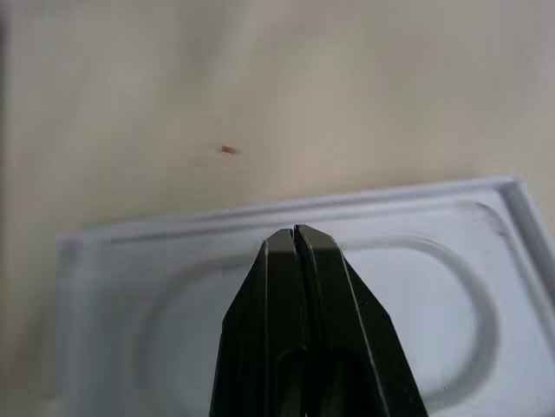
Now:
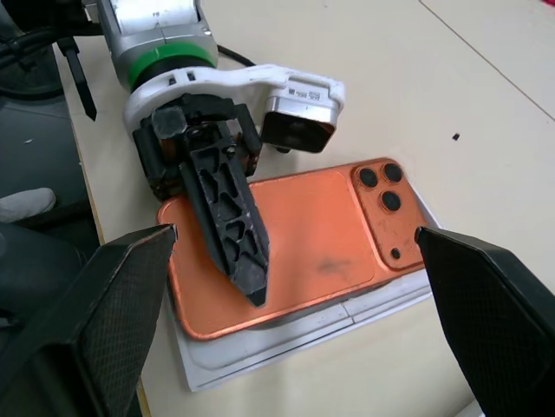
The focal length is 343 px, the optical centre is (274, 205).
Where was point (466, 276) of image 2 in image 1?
on the gripper
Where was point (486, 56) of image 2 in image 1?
out of view
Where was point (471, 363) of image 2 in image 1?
on the gripper
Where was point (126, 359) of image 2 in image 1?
on the gripper
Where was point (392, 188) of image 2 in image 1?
moved
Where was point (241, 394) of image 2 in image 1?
out of view
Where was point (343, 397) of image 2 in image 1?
out of view
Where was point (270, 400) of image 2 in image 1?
out of view
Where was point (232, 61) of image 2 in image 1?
out of view
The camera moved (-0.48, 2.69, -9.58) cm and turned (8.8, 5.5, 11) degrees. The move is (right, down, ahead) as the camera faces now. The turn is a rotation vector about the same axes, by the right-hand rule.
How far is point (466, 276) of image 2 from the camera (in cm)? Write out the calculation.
Match in image 1: it moves with the camera, so can't triangulate
Depth by eye ≈ 7.5 cm
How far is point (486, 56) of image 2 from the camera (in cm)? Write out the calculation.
Match in image 1: out of view, so can't triangulate
Depth by eye ≈ 35.5 cm
